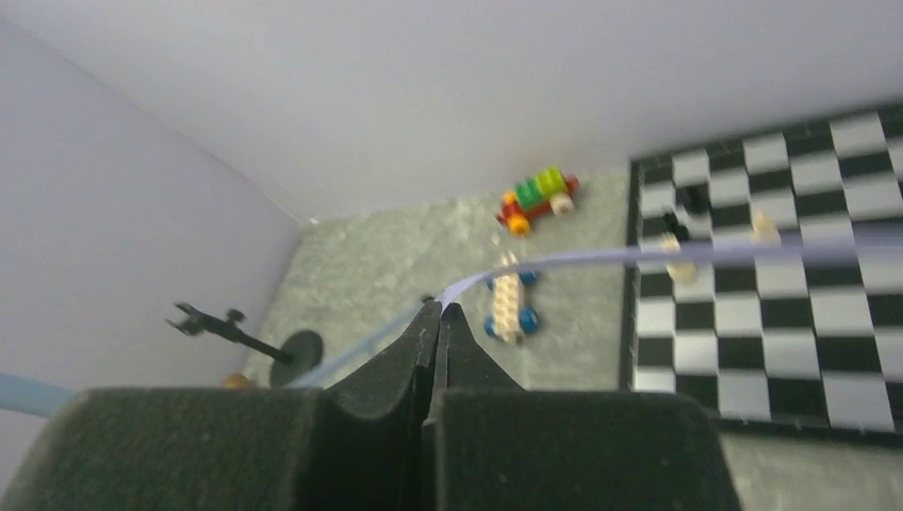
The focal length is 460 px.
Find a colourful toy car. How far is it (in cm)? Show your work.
Position in the image: (540, 196)
Edge pixels: (499, 221), (577, 181)
Apparent span = √((577 − 499)² + (221 − 181)²) = 88 px
True span ≈ 11.7 cm
Distance from the camera = focal length × true span / apparent span = 460 × 11.7 / 88 = 61.2 cm
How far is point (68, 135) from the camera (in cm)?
71.0
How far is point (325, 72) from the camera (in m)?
0.596
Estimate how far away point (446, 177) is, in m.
0.725
